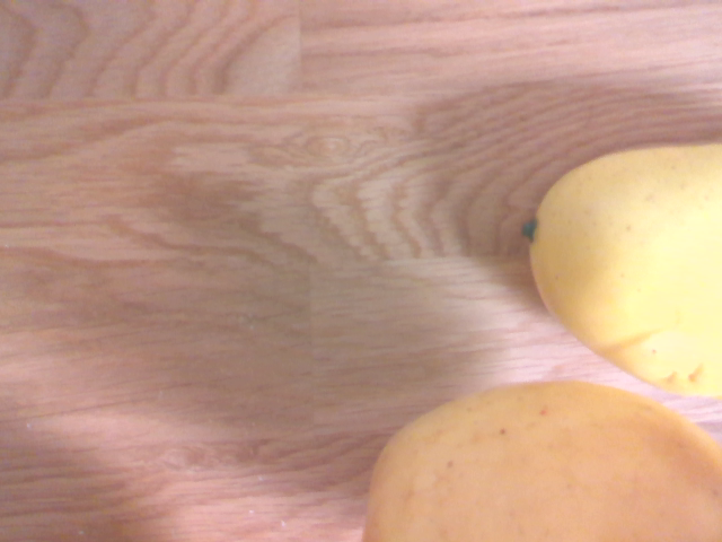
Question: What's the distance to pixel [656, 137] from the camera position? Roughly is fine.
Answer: About 22 centimetres from the camera.

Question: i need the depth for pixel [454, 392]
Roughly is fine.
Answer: Maybe 22 centimetres.

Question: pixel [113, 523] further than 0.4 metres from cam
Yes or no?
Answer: No

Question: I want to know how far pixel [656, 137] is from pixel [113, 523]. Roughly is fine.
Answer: Roughly 21 centimetres in a straight line.

